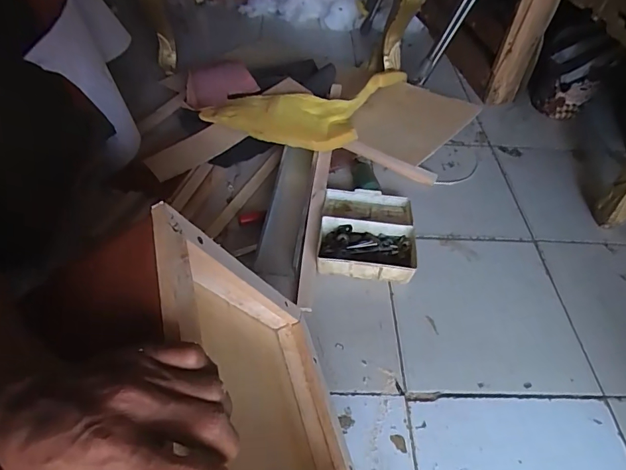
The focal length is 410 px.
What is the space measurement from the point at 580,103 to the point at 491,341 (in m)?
0.772

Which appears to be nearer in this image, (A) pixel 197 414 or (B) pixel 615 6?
(A) pixel 197 414

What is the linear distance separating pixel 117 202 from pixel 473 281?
0.681 m

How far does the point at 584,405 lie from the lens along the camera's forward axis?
604 mm

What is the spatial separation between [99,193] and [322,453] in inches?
24.37

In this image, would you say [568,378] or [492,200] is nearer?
[568,378]

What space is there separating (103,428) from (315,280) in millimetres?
512

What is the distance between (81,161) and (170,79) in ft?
1.268

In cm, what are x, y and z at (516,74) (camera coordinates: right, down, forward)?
(53.7, -42.3, 109.7)

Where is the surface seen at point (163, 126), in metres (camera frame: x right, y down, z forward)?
(-0.339, -0.246, 0.941)

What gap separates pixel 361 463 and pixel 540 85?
1.043 m

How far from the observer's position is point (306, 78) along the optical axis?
1.045 metres

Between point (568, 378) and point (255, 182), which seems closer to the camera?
point (568, 378)

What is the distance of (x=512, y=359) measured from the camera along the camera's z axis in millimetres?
646

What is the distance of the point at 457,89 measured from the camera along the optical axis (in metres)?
1.269

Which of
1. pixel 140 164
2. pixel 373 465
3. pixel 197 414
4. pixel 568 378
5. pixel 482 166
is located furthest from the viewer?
pixel 482 166

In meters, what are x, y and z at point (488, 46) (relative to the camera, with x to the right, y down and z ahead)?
(0.531, -0.569, 1.256)

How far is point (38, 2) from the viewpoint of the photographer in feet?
1.712

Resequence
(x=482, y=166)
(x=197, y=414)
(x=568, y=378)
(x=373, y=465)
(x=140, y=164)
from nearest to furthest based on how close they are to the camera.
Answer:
(x=197, y=414) < (x=373, y=465) < (x=568, y=378) < (x=140, y=164) < (x=482, y=166)

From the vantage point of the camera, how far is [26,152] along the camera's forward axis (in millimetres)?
753

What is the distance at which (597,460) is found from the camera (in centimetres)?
55.5

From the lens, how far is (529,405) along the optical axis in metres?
0.599

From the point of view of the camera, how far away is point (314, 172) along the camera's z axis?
83.3 cm
